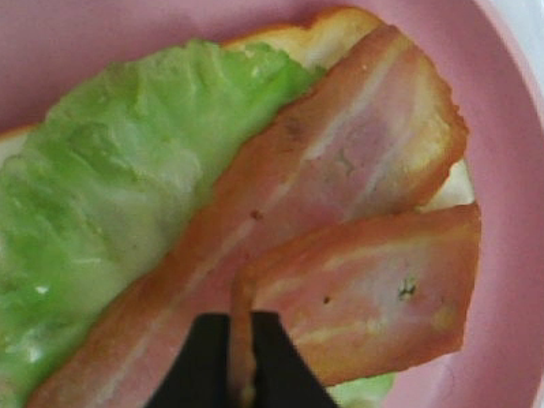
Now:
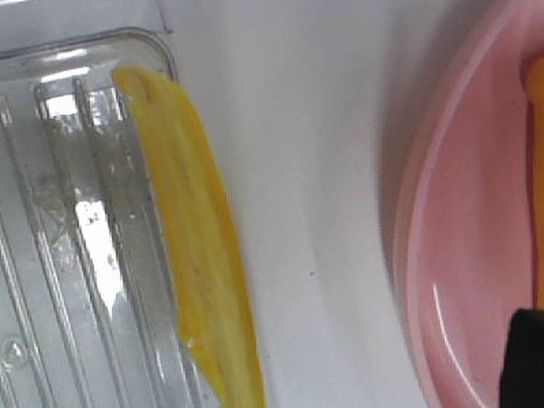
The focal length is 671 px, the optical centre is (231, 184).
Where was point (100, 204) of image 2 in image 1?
out of view
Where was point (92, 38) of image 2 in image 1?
out of view
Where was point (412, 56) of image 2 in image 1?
out of view
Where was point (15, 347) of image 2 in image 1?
out of view
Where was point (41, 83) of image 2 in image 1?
out of view
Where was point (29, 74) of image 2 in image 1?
out of view
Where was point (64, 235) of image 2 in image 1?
out of view
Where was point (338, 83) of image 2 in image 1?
out of view
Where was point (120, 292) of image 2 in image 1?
out of view
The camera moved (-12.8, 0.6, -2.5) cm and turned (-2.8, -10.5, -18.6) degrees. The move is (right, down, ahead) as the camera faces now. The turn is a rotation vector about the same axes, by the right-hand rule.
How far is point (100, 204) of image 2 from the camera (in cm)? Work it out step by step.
Same point in image 1: out of view, so can't triangulate
Estimated depth ~ 19.9 cm
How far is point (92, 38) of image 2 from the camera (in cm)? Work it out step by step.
Same point in image 1: out of view, so can't triangulate
Estimated depth ~ 18.8 cm
